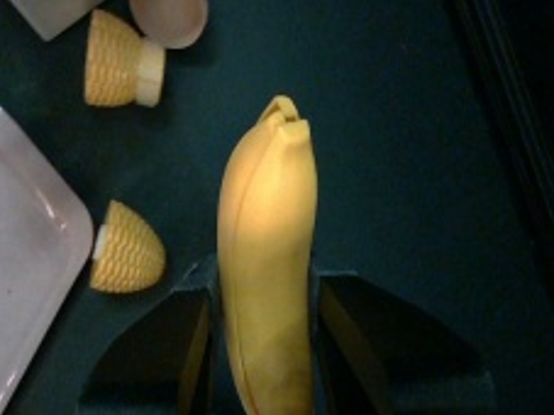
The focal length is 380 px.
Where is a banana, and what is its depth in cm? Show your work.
Location: (267, 340)
Opposite edges: (223, 289), (306, 289)
Size in pixels = 306 - 223 = 83 px
True size ≈ 2.5 cm
Distance = focal length · true size / size in pixels = 380 · 2.5 / 83 = 11.4 cm
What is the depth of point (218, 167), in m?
0.250
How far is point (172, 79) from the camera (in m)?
0.244
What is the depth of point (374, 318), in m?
0.091
